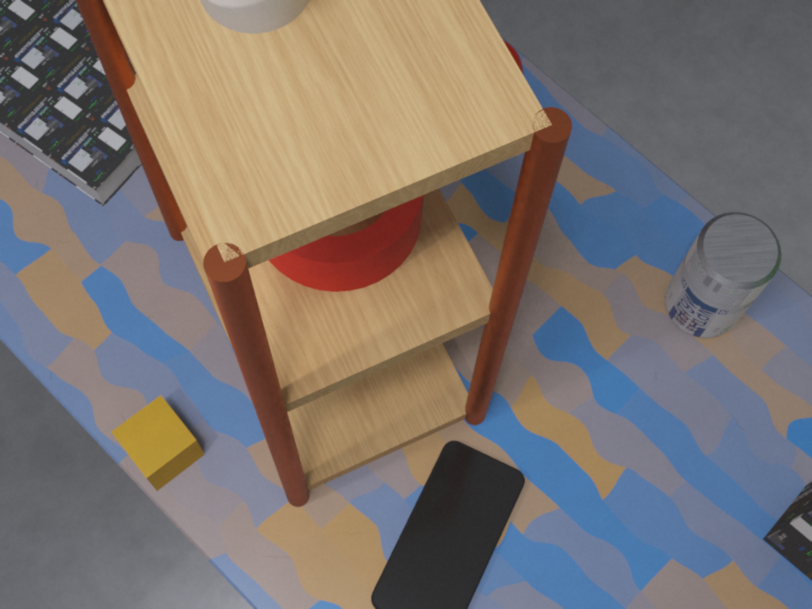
What's the depth to the can at pixel (722, 274)? Give it in cm. Answer in a sentence.
Seen from the camera, the can at pixel (722, 274) lies at a depth of 92.9 centimetres.
The spot at pixel (376, 178) is it farther from camera than the spot at pixel (690, 293)?
nope
How far into the scene is the cube at pixel (158, 442), counting from the camera? Give it in cm. Answer in a sentence.
The estimated depth of the cube at pixel (158, 442) from the camera is 94.9 centimetres.
Am I right that the spot at pixel (601, 356) is closer to the camera than the spot at pixel (84, 568), or not?
yep
